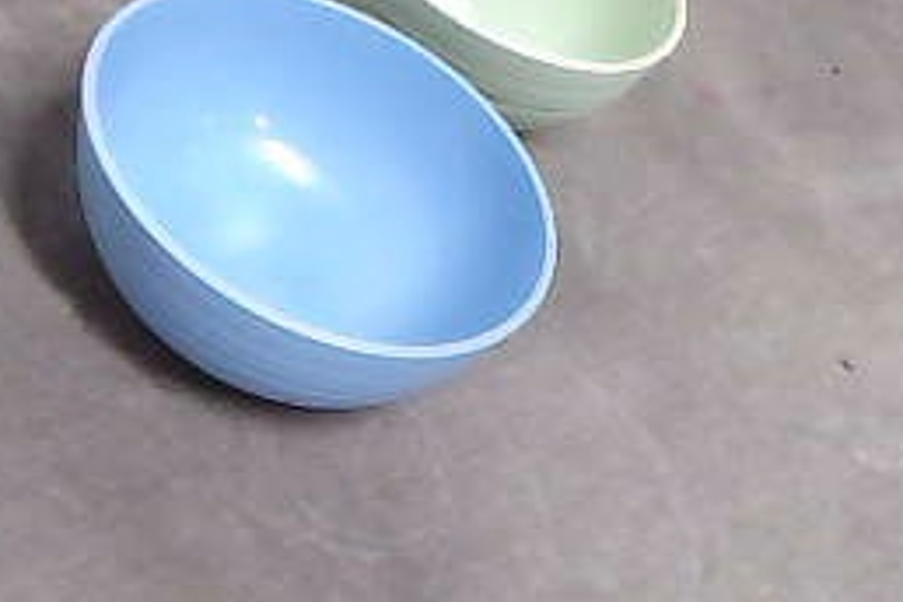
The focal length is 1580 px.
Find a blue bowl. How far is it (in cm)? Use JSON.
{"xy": [327, 225], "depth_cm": 48.4}
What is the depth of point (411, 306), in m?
0.465
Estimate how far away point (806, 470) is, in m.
0.522
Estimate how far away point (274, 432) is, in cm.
43.7
